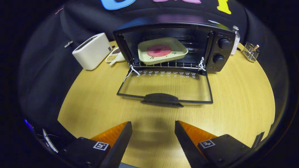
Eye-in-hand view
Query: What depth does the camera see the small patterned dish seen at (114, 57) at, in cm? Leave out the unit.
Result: 44.4
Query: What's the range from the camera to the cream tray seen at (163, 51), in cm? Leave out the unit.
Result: 27.6
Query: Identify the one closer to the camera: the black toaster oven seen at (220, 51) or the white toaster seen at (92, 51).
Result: black toaster oven
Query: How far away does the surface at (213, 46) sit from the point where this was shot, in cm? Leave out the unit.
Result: 18.3
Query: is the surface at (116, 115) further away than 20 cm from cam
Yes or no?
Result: Yes.
